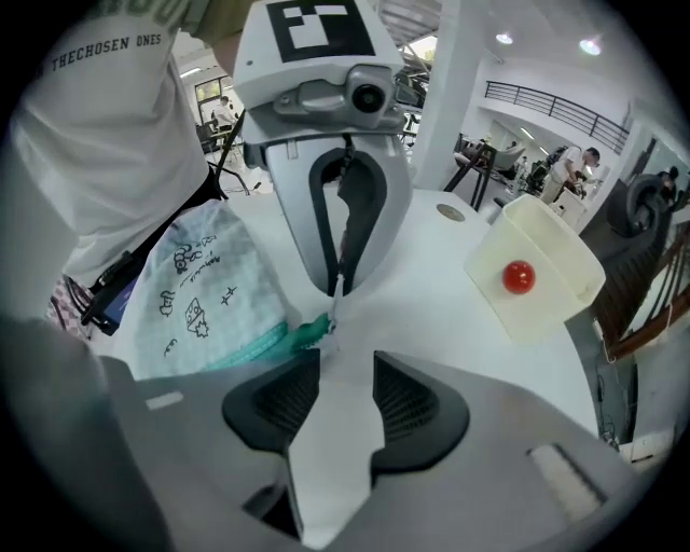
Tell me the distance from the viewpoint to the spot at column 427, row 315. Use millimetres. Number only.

134

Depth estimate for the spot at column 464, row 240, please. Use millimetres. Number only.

210

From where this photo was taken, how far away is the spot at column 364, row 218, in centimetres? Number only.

11.1

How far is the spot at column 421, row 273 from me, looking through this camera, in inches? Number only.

6.4

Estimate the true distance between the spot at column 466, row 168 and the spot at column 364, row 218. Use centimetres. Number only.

161.7

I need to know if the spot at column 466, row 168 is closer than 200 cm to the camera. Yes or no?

Yes

